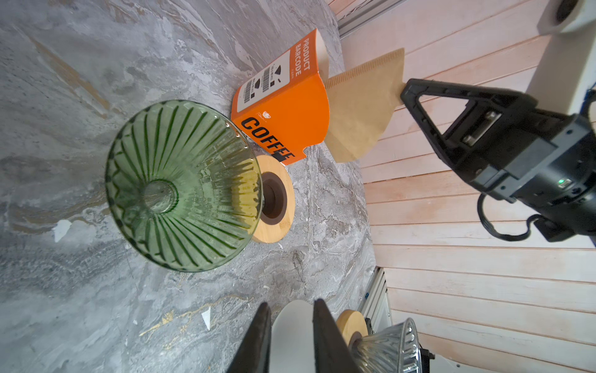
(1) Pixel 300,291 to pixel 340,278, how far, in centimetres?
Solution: About 15.5 cm
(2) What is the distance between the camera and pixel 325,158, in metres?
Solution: About 0.444 m
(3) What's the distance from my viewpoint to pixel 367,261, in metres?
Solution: About 0.595 m
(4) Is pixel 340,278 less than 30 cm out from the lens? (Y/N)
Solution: N
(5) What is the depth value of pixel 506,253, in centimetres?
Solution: About 54.1 cm
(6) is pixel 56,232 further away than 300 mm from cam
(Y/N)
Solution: N
